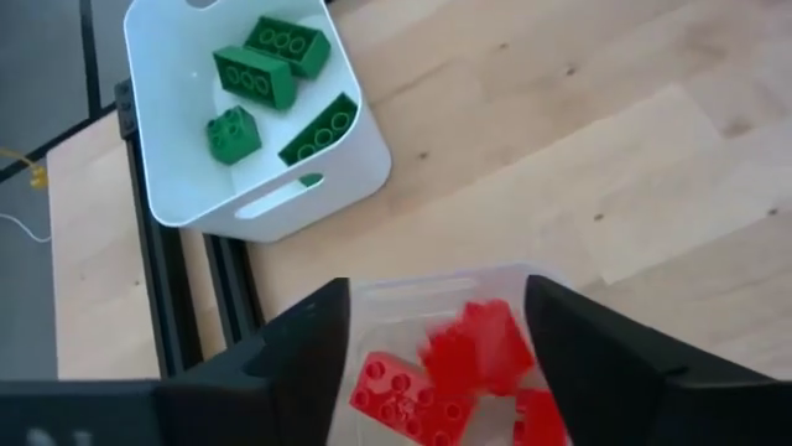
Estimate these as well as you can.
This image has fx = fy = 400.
**Tap the red block near 394,395 on its side nearest the green block near 256,78. Does it scoot right or left as the camera sees it?**
right

**If the arm on the image's left takes whichever of the two is further left, which does it take, the red block near 394,395 or the green brick near 232,131?**
the green brick

**Measured horizontally, which side edge of the photo is a shorter distance from the green brick near 232,131: right or left?**
left

**Would taping a card over the right half of the image leave the green block near 256,78 mostly uncovered?**
yes

